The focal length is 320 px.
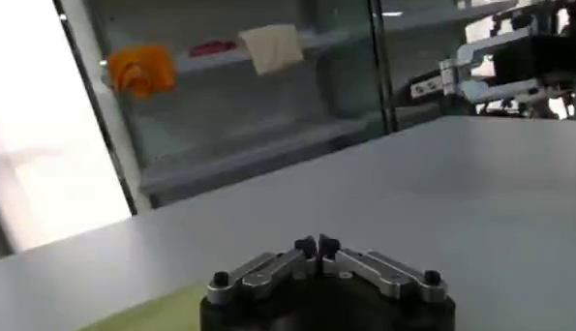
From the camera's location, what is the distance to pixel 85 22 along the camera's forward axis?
1.291 metres

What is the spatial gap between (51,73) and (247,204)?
1430 mm

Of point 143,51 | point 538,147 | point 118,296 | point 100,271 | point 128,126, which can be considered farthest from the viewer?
point 128,126

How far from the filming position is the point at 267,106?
1542mm

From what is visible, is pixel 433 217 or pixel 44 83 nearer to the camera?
pixel 433 217

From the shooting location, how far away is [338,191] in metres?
0.475

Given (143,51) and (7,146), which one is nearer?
(143,51)

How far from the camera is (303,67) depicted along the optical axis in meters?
1.566

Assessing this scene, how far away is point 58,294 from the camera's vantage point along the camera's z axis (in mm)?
363

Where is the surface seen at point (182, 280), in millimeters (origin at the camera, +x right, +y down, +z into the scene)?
(-109, 119, 333)

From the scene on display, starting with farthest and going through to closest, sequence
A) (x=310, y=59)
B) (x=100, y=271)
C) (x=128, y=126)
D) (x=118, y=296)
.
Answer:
(x=310, y=59)
(x=128, y=126)
(x=100, y=271)
(x=118, y=296)

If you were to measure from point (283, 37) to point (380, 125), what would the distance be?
1.679 feet

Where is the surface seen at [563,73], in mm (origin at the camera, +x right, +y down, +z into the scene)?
(179, -60, 200)

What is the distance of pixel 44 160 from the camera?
4.884 ft

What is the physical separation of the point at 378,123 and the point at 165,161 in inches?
35.12

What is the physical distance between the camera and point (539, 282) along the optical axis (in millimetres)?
222

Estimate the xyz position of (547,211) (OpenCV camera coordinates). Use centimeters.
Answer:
(25.4, 4.5, 30.2)

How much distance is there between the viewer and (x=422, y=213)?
13.86 inches

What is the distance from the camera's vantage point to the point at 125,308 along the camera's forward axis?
0.308 meters

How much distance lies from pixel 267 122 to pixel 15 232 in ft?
4.190

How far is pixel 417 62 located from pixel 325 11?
68.8 cm

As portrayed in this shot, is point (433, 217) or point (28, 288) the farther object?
point (28, 288)

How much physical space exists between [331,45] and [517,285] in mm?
1167
